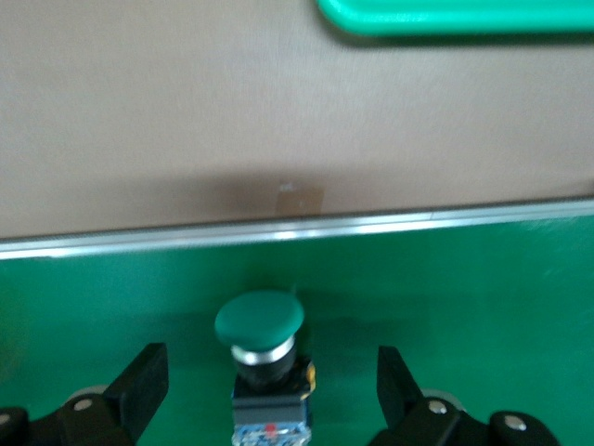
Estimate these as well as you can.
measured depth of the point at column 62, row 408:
104mm
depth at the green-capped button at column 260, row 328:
163mm
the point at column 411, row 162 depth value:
226mm
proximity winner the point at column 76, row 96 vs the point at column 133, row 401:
the point at column 133, row 401
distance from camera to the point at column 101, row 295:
176mm
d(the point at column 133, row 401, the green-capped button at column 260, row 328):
59mm
